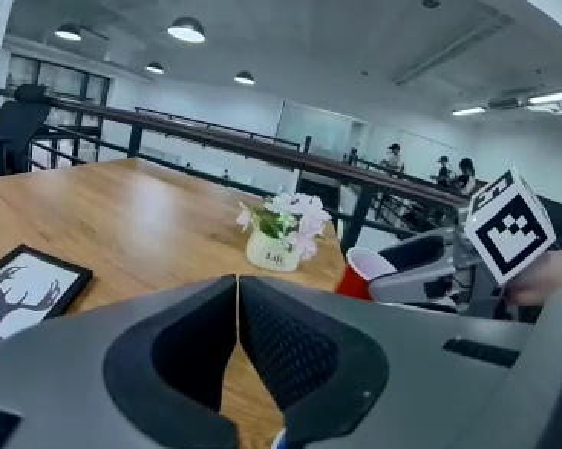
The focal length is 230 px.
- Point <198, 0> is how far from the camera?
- 2.623 m.
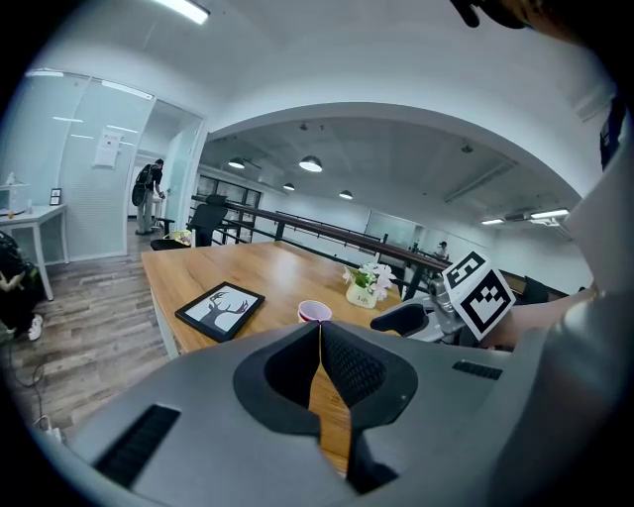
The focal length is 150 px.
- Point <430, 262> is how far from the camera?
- 0.925 m.
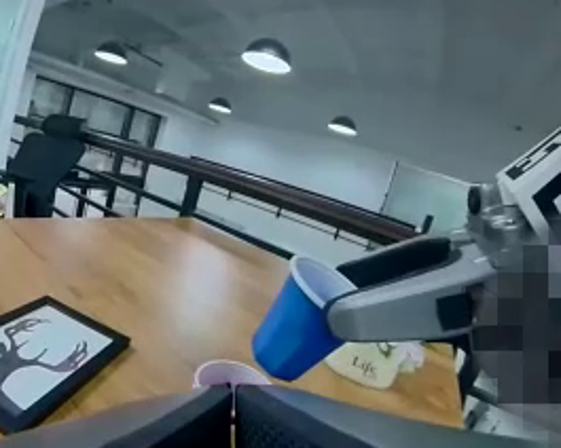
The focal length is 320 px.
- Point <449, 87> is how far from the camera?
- 4.463 m.
